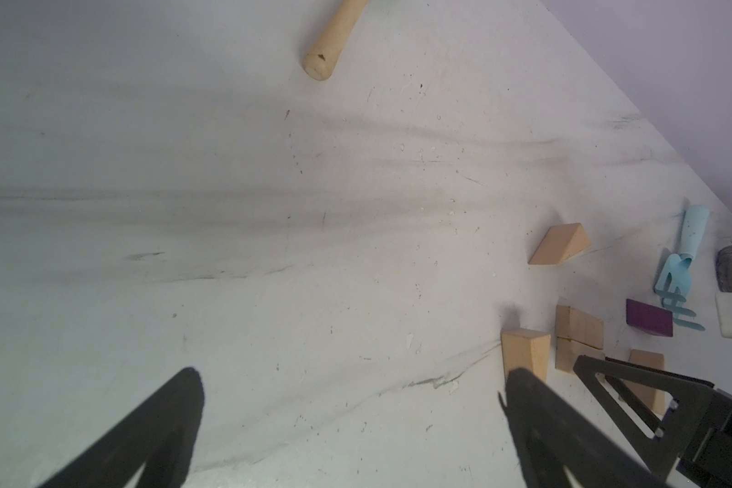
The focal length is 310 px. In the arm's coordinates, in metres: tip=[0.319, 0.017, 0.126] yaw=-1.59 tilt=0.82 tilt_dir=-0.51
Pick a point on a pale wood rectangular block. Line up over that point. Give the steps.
Pale wood rectangular block: at (579, 326)
Going straight down, the gripper lands at: (278, 337)
Offset right in the picture ~ 0.295 m
Offset up in the picture ~ -0.007 m, ignoring height (the point only appears above the landing spot because of the viewpoint)
Picture right, in the arm's axes = (cos(yaw), sin(yaw)) = (cos(-1.59), sin(-1.59)) = (-0.019, -1.000)
Picture up, in the arm's axes = (-sin(yaw), cos(yaw)) = (1.000, -0.019)
Move = offset right * picture right + offset up * picture up = 0.295 * (-0.019, -1.000) + (-0.007) * (1.000, -0.019) = (-0.013, -0.295) m
Goal = tip + move = (0.319, 0.017) + (-0.013, -0.295) = (0.306, -0.278) m
Distance to move = sqrt((-0.013)**2 + (-0.295)**2) = 0.295 m
Lined up before the move (within 0.02 m)? 0.295 >= 0.02, so no
